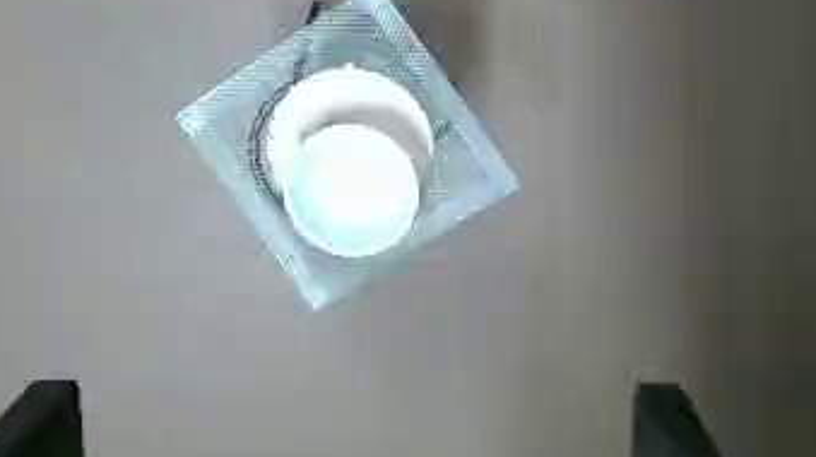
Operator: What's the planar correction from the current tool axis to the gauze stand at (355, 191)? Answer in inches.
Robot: To center the gauze stand at (355, 191) on the tool axis, the gripper moves 1.0 inches to the left and 1.3 inches down.
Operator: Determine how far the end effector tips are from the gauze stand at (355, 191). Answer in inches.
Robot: The gauze stand at (355, 191) sits 11.7 inches from the gripper's fingertips.
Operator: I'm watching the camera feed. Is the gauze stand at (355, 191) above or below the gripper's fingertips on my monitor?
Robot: In the photo, the gauze stand at (355, 191) is above the gripper's fingertips.
